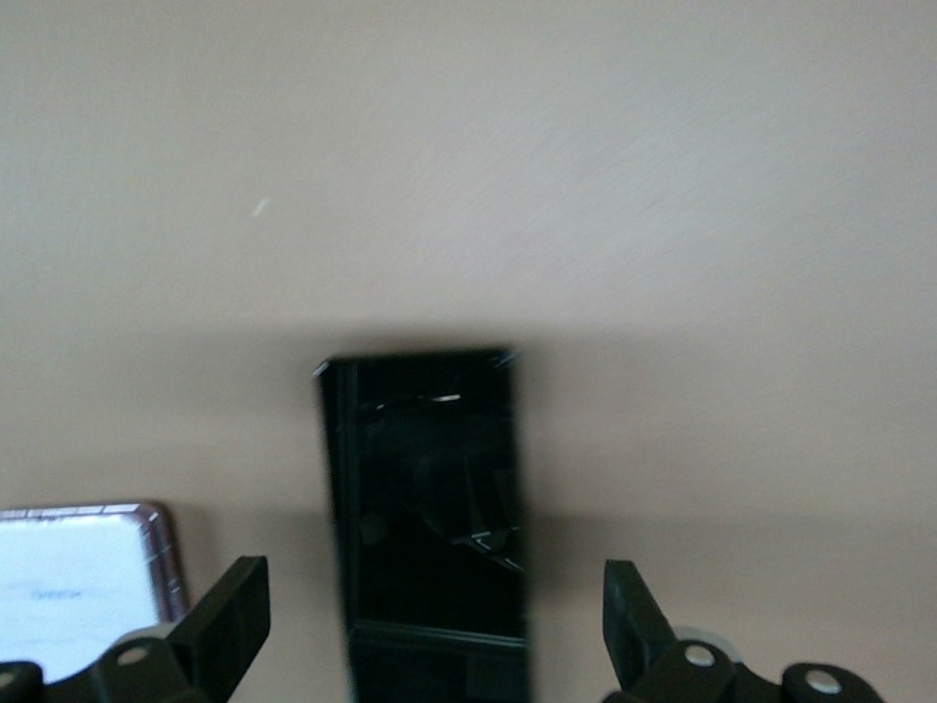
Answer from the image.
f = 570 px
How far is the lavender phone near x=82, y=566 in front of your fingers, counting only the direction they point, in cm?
The lavender phone near x=82, y=566: 5.0 centimeters.
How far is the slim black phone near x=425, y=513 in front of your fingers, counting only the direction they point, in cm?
The slim black phone near x=425, y=513: 3.5 centimeters.
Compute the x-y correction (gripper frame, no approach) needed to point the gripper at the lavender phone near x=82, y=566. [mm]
Shift 140 millimeters left and 22 millimeters down.
